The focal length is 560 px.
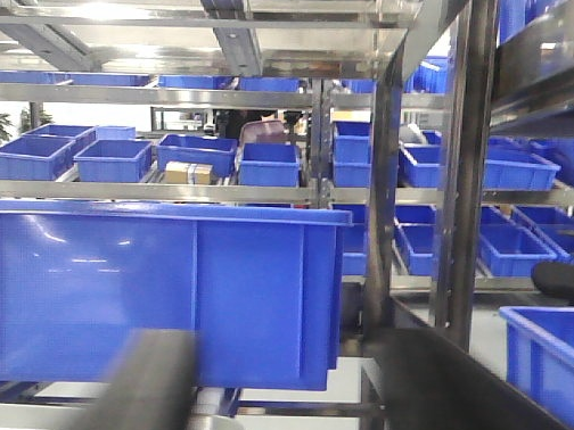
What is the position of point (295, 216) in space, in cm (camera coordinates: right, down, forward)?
(0.8, 0.2, 53.8)

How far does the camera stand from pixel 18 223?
541 mm

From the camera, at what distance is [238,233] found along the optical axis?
0.54 meters

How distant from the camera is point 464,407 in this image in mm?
87

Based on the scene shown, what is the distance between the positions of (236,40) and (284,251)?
0.33 metres

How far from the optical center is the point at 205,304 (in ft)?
1.79

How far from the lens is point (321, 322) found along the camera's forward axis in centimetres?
54.9

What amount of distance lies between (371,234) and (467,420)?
0.76 metres

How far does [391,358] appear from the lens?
4.06 inches

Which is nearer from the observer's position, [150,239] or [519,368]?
[150,239]

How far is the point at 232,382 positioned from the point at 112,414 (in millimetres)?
483

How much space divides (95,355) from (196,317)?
4.17 inches

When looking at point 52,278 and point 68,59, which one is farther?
point 68,59

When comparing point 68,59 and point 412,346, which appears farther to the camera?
point 68,59

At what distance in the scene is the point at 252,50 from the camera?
77.5 cm

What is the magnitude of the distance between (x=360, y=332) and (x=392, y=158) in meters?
0.27

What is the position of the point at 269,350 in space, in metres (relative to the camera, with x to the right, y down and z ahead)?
(-0.017, 0.132, 0.545)

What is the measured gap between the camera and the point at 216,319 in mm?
545

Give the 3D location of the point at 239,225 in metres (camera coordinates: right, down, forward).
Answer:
(-0.046, 0.010, 0.539)

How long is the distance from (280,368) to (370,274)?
0.999ft

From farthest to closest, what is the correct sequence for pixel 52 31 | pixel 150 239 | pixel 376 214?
pixel 376 214 > pixel 52 31 > pixel 150 239

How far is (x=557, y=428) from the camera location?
0.08 meters

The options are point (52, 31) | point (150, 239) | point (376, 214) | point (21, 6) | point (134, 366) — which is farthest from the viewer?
point (376, 214)
